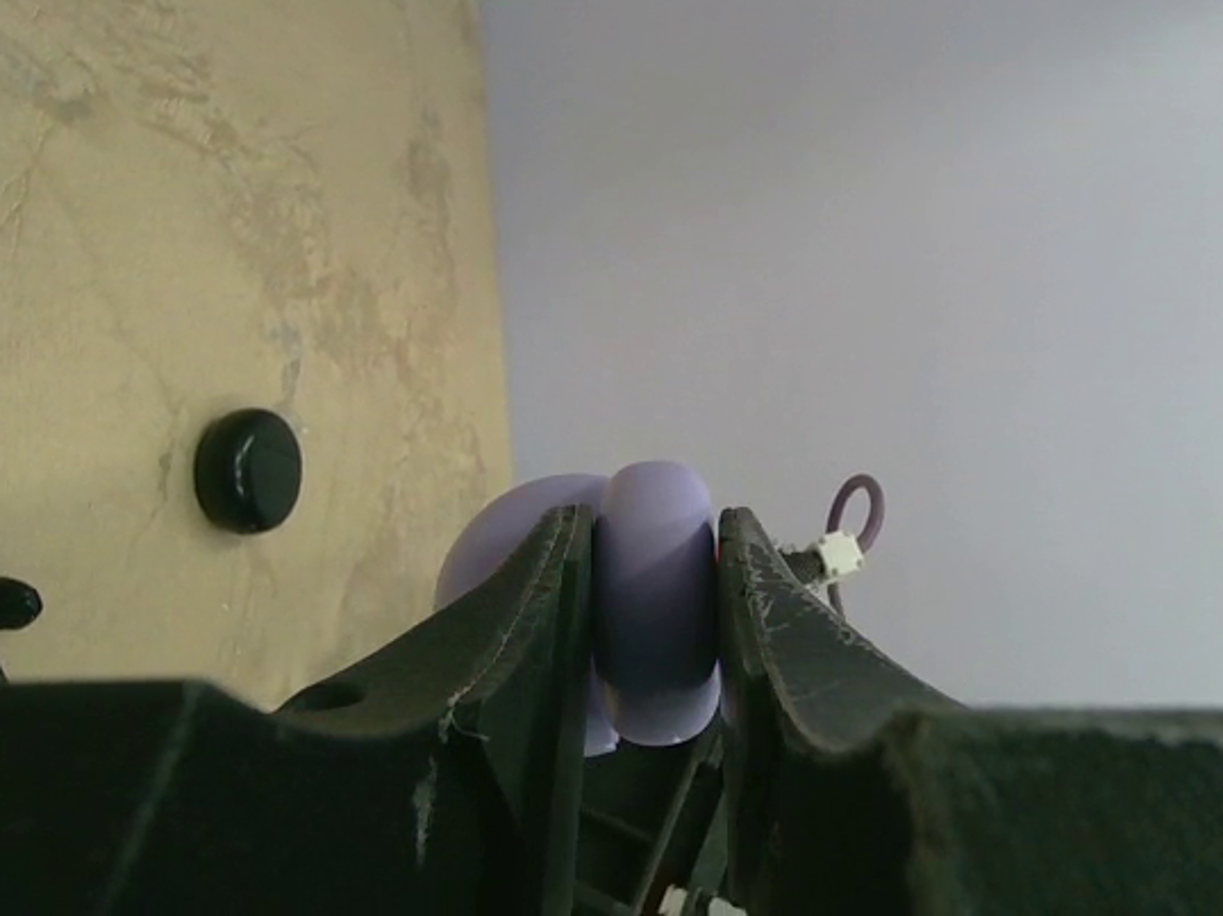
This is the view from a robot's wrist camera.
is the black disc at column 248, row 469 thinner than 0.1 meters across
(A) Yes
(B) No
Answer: A
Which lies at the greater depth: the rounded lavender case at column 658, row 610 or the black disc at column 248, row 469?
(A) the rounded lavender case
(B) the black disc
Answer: B
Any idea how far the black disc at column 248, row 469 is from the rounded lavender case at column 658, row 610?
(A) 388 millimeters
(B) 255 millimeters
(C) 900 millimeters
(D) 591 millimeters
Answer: B
